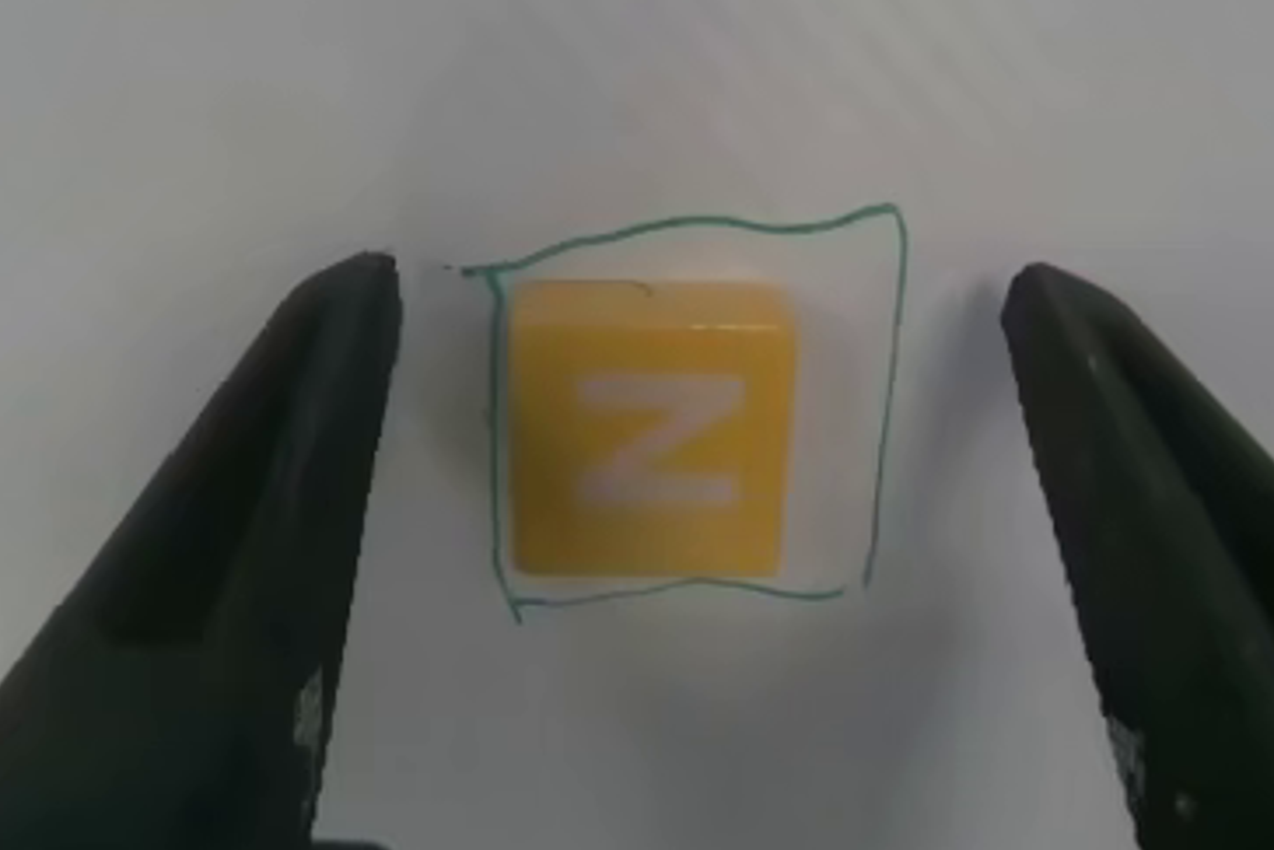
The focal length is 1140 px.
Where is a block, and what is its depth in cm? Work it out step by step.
Pixel: (656, 362)
Edges: (509, 428), (789, 428)
Size in the image = 789 - 509 = 280 px
Actual size ~ 3.4 cm
Distance = focal length * actual size / size in the image = 1140 * 3.4 / 280 = 13.8 cm
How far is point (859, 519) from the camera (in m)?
0.145
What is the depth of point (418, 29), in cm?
12.1
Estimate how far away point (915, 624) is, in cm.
15.1
